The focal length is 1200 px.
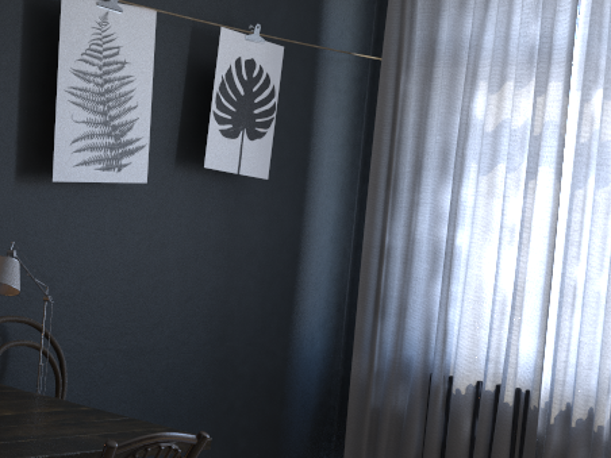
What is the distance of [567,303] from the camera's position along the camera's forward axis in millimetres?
4861

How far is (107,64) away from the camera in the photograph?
4.36m

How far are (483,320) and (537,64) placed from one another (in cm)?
110

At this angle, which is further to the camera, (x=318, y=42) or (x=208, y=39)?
(x=318, y=42)

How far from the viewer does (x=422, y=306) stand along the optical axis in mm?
5313

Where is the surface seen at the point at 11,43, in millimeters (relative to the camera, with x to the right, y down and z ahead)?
(-1024, -645, 4136)

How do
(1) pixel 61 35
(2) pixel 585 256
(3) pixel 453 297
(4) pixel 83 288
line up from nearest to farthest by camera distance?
(1) pixel 61 35
(4) pixel 83 288
(2) pixel 585 256
(3) pixel 453 297

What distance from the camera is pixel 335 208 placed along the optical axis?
567 cm

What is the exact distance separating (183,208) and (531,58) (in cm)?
159

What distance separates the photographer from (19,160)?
420cm

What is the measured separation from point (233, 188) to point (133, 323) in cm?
77

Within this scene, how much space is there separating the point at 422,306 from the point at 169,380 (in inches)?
46.8

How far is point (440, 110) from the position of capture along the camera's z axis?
17.5ft

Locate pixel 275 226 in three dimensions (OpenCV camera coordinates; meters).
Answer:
(-0.14, -0.01, 5.33)

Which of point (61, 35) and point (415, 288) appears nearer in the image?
point (61, 35)

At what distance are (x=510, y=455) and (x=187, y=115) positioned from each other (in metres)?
1.95

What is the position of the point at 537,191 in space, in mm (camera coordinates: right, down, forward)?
(958, -156, 5056)

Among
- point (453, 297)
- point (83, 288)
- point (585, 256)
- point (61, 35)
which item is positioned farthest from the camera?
point (453, 297)

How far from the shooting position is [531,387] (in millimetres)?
4997

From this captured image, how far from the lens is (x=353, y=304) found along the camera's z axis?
18.9ft

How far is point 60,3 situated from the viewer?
4292mm

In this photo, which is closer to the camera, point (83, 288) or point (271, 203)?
point (83, 288)

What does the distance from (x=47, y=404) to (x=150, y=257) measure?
1.32m
